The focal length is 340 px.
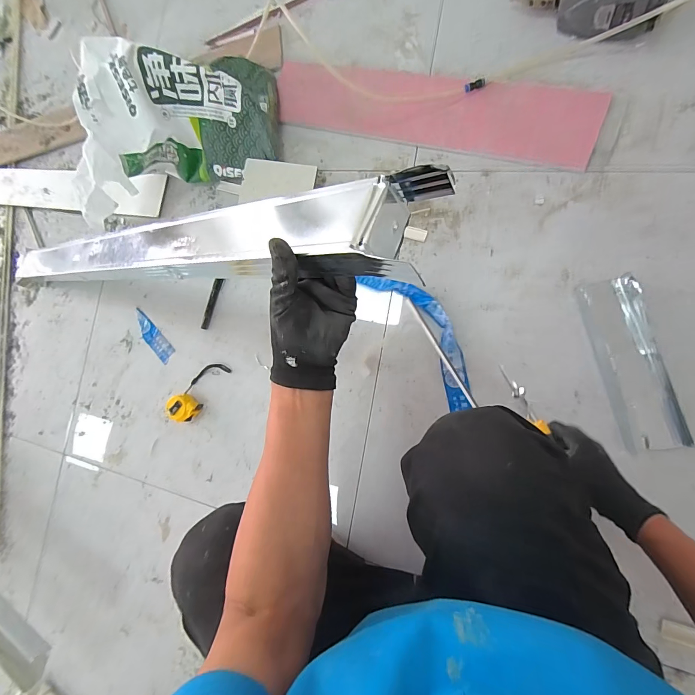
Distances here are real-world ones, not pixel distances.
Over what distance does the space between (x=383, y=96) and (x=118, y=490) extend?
3.525 ft

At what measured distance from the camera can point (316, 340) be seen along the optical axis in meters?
0.317

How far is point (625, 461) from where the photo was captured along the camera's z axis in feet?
1.787

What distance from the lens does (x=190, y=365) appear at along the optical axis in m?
0.807

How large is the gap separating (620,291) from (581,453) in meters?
0.308

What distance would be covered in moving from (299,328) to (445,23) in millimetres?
758

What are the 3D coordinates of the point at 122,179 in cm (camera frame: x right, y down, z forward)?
(-44.1, -33.0, 66.0)

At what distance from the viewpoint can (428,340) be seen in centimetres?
65.0

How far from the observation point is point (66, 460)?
85.9 cm

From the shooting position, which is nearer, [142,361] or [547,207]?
[547,207]

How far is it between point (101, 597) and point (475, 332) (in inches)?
39.91

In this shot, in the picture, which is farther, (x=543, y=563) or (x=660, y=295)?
(x=660, y=295)

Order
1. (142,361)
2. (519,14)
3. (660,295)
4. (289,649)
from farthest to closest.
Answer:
(142,361) > (519,14) > (660,295) > (289,649)

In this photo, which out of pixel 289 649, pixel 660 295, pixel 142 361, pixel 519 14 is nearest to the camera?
pixel 289 649

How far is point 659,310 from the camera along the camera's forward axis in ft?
1.817

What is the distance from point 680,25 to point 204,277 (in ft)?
3.237

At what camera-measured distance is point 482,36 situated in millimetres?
648

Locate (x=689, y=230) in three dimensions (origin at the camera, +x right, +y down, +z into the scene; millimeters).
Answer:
(556, -189, 546)

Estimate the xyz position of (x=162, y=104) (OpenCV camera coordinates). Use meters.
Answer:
(-0.383, -0.502, 0.695)

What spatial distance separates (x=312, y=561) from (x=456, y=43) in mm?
903

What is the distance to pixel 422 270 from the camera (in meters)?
0.669

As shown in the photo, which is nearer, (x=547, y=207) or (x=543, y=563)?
(x=543, y=563)

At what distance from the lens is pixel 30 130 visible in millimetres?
911
